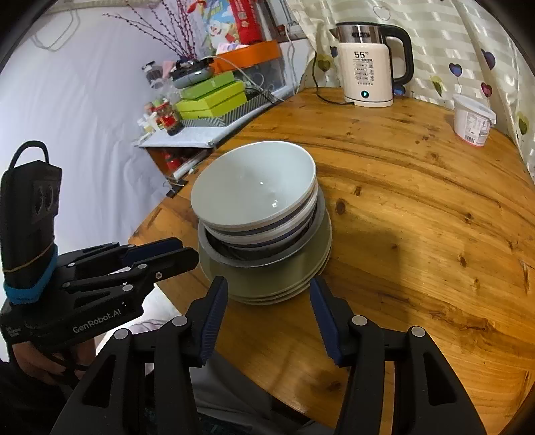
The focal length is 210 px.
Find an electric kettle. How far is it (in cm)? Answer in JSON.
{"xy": [363, 71], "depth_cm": 34.9}
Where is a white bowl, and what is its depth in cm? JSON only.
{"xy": [281, 231], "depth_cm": 14.9}
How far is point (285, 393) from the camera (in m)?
0.139
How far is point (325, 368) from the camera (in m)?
0.145
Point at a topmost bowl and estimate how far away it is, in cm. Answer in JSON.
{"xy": [257, 183], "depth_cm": 20.5}
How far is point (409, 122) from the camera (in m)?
0.335
